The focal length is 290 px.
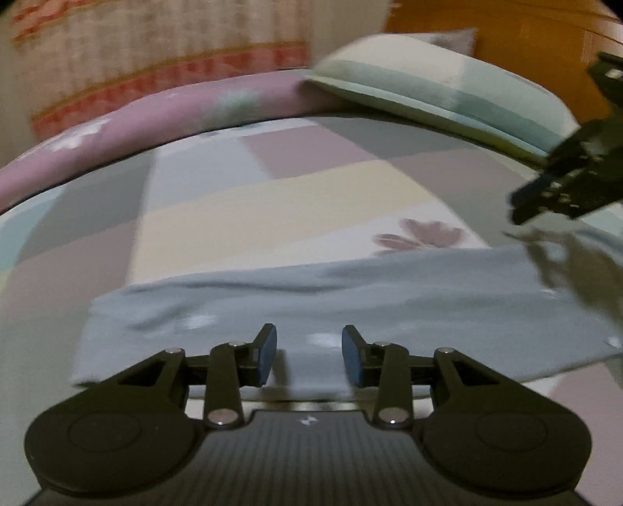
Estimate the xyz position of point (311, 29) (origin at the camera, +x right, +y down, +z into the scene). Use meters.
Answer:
(0.023, -1.825, 1.729)

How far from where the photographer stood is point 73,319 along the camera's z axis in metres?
0.196

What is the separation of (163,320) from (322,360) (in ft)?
0.405

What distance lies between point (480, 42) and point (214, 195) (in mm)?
1158

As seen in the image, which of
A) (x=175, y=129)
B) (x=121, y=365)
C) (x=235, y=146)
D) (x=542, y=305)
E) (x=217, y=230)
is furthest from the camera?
(x=175, y=129)

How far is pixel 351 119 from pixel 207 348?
57.8 centimetres

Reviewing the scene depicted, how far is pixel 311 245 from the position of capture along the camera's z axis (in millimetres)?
265

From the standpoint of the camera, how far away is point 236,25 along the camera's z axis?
1507 mm

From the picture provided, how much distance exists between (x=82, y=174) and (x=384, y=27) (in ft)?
5.242

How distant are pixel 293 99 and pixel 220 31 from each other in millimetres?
1649

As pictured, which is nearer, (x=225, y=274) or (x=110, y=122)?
(x=225, y=274)

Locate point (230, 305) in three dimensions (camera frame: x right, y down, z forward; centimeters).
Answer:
(-5.9, 3.2, 21.3)

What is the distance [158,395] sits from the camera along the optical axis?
0.063m

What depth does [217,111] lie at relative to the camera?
0.550 meters

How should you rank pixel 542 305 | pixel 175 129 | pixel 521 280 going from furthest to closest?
pixel 175 129 → pixel 521 280 → pixel 542 305

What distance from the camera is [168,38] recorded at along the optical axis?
1366mm

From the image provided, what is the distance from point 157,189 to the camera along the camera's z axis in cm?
37.2

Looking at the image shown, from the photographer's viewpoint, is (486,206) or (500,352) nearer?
(500,352)

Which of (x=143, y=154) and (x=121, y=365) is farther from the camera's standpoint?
(x=143, y=154)

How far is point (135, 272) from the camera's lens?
0.242 metres

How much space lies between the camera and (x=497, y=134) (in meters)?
0.441

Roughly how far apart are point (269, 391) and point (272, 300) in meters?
0.074

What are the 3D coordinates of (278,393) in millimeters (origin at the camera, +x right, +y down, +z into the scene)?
(-18, 78, 160)
